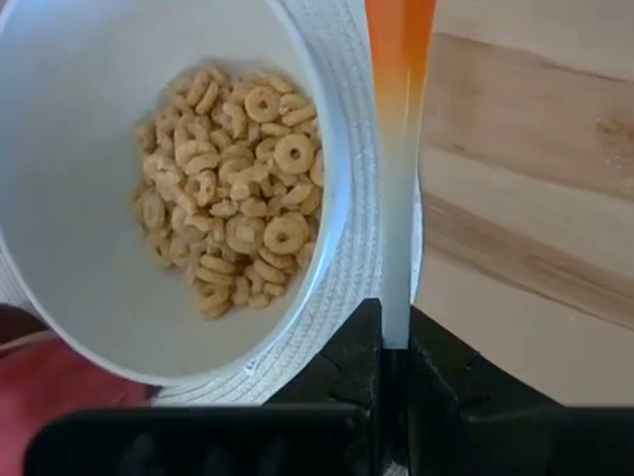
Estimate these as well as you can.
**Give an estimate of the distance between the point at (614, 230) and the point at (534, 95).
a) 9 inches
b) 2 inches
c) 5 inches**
b) 2 inches

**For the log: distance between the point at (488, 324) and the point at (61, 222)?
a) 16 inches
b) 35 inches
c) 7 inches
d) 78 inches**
c) 7 inches

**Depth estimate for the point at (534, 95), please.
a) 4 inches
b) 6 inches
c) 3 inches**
b) 6 inches

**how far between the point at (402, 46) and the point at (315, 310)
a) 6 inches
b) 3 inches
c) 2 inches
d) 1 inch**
a) 6 inches

